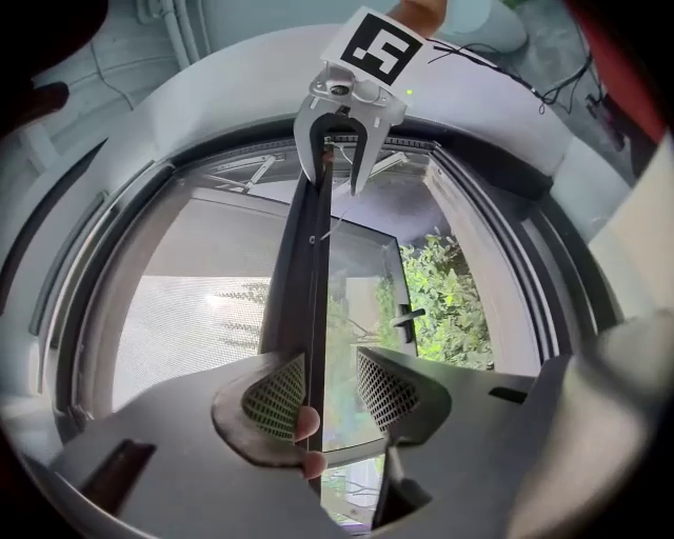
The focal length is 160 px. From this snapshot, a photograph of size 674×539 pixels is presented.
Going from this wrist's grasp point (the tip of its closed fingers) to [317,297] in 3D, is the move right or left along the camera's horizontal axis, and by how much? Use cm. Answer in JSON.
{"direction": "left", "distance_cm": 2.2}

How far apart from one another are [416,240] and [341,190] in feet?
1.606

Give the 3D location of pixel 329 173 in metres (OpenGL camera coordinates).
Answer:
(-0.007, 0.133, -0.196)

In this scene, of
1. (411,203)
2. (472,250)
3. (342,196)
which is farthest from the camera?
(411,203)

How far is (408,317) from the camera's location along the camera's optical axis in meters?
0.385

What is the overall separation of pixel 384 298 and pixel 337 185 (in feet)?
1.238

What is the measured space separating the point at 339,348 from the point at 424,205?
588 millimetres

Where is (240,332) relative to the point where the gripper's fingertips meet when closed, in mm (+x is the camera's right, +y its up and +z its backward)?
(-206, -76, -187)

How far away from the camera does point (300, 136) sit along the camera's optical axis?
5.91 inches

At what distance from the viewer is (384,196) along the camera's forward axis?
1.730 feet

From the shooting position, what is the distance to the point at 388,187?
495 millimetres

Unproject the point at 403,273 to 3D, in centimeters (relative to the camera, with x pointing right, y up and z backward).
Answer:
(23.4, -0.7, -51.0)

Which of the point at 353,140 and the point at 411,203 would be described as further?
the point at 411,203

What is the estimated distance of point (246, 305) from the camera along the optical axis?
0.330 metres

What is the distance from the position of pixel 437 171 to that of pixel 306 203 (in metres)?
0.354

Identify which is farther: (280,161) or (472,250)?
(280,161)

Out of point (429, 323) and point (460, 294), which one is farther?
point (429, 323)

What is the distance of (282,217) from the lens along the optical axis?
491 millimetres

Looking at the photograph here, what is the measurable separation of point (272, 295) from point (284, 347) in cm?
4.2

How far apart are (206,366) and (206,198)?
0.477 m

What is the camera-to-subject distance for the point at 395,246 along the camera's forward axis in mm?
569

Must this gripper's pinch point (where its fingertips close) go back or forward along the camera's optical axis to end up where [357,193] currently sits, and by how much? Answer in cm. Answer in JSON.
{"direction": "forward", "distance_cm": 8.4}

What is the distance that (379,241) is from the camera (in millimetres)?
593

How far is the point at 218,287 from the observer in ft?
1.055

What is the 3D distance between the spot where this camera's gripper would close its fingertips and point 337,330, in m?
0.293

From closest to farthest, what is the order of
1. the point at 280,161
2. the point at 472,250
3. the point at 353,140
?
the point at 472,250
the point at 353,140
the point at 280,161

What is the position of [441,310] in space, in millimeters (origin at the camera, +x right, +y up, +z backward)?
(360, -131, -466)
